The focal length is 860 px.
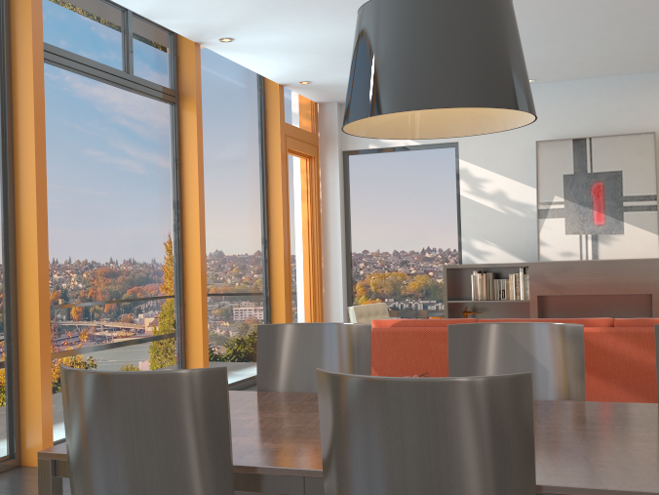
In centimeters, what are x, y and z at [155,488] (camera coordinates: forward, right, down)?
(200, -41, 56)

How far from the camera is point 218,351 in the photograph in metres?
8.08

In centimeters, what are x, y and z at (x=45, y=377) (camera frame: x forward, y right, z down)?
(529, -177, 81)

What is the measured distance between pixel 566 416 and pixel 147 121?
16.6ft

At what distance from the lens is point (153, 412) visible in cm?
198

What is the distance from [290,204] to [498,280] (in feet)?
7.98

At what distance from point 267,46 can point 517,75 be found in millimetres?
5510

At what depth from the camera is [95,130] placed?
6251 mm

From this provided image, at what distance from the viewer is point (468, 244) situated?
10.0 m

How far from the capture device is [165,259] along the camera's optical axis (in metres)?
7.17

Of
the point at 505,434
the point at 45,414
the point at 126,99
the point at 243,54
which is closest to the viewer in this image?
the point at 505,434

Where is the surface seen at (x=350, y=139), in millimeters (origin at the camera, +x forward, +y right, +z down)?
(10502, 249, -1308)

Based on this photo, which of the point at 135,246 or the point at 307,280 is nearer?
the point at 135,246

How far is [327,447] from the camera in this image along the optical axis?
1.93 meters

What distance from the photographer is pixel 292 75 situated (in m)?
8.88

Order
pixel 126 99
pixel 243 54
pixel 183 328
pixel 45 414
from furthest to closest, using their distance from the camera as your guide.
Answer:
1. pixel 243 54
2. pixel 183 328
3. pixel 126 99
4. pixel 45 414

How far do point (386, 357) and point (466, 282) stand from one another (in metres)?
4.70

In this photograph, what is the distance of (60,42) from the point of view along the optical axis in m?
5.89

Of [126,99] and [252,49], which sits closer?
[126,99]

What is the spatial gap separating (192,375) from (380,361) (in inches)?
137

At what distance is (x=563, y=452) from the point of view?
221 centimetres

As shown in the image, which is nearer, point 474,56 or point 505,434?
point 505,434

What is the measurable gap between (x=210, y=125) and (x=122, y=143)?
1584mm
